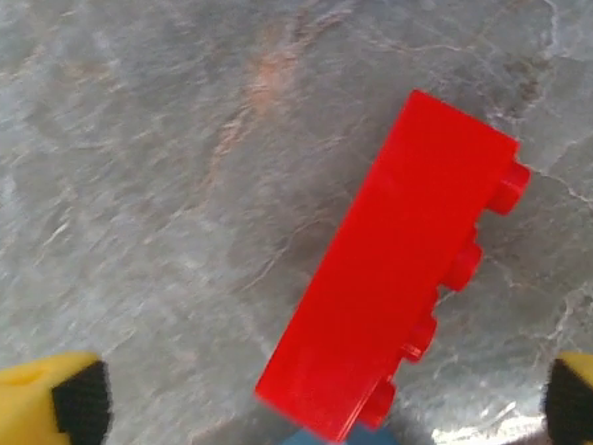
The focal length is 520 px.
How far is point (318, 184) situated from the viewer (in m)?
0.121

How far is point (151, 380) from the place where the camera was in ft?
0.477

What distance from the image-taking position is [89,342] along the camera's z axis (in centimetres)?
14.9

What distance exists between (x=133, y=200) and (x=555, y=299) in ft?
0.342

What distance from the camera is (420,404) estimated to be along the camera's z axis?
4.91 inches

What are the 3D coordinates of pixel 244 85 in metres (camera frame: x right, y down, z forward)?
(-0.012, -0.032, 0.121)

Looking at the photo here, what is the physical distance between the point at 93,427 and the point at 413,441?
0.242 feet

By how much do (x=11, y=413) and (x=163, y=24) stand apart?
0.295 ft

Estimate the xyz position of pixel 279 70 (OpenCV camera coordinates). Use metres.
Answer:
(-0.004, -0.035, 0.118)

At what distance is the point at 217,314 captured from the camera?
0.136 meters

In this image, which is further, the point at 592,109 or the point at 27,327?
the point at 27,327

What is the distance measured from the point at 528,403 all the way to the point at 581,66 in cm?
7.5

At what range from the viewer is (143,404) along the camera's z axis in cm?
14.8

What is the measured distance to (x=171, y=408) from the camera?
145 mm

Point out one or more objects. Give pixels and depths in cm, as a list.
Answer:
- red brick [392,265]: 8.7 cm

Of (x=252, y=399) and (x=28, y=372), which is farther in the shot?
(x=252, y=399)

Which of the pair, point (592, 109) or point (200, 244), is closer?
point (592, 109)

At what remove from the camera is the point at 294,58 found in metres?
0.116
